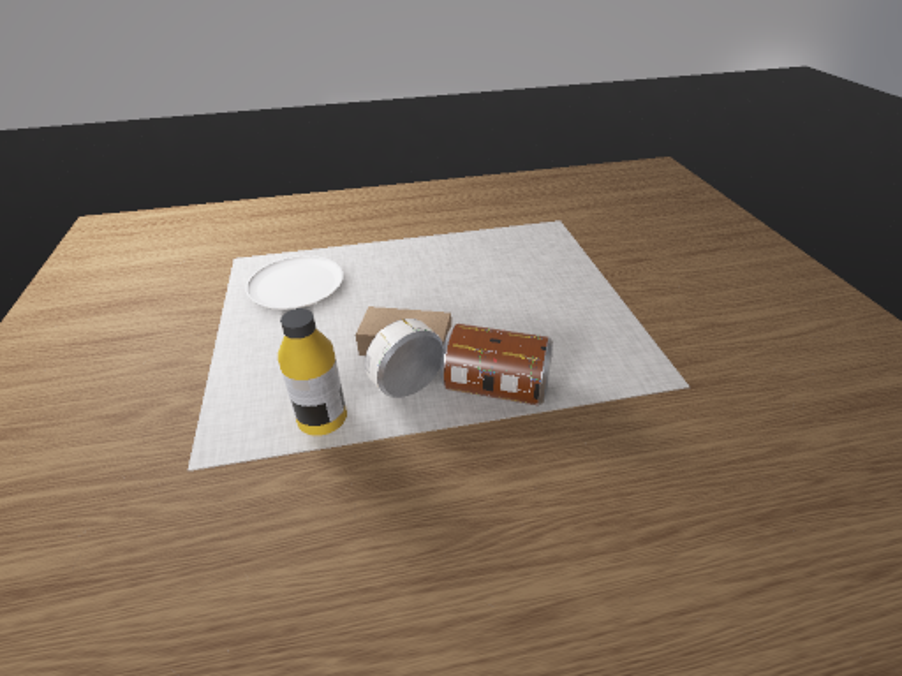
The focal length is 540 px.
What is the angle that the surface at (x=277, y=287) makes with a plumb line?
90 degrees.

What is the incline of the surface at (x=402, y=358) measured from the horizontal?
89 degrees.

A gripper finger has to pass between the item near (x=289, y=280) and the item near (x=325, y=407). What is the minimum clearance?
17.5 cm.

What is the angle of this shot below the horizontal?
39 degrees.

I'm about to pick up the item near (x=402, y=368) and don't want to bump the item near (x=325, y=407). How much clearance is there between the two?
3.0 cm.

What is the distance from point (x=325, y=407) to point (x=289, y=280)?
31.1 cm.

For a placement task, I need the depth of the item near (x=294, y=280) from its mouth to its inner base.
0.8 cm.

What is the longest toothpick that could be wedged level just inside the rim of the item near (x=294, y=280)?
13.2 cm.

